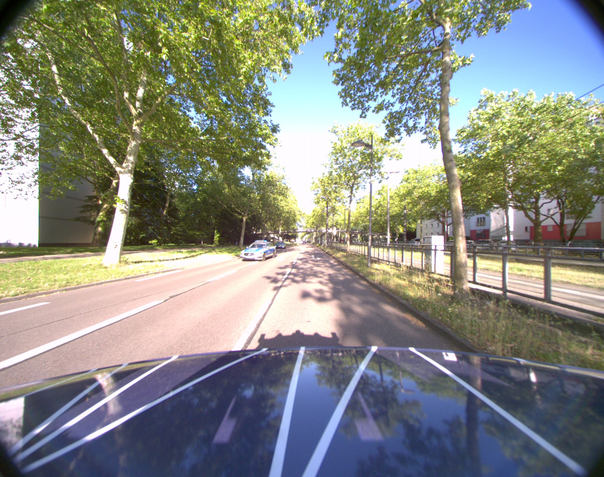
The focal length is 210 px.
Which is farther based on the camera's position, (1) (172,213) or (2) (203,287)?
(1) (172,213)

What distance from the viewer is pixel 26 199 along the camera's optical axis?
63.7 ft

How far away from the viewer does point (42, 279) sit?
7.75 meters

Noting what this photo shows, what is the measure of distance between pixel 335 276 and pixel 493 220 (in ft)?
156

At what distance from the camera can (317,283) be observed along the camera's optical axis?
824 centimetres

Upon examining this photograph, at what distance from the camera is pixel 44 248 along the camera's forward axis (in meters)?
19.5

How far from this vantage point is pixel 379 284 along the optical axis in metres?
6.69

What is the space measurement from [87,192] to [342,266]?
35.9 meters

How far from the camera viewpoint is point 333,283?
8.17 metres

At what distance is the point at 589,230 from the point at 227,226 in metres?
61.0

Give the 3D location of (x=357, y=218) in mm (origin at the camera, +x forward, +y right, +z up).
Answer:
(65305, 16789, 6780)

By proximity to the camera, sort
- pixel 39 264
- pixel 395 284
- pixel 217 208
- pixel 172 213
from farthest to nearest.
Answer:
pixel 217 208 > pixel 172 213 > pixel 39 264 > pixel 395 284

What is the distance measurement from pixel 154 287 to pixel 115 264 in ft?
12.9

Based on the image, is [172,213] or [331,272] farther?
[172,213]

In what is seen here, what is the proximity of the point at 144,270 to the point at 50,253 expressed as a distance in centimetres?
1087

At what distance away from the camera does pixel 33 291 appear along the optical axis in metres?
6.69

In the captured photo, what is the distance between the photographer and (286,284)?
8.11 metres

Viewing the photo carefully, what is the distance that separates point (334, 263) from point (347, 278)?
5439mm

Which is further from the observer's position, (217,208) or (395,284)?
(217,208)

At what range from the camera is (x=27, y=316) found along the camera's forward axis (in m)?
5.11

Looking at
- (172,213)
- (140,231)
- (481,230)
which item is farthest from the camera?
(481,230)

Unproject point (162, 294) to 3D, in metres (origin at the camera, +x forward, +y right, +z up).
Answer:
(7.09, -4.71, -1.77)

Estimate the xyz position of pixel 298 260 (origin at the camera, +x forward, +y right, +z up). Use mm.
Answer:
(17623, -393, -1588)
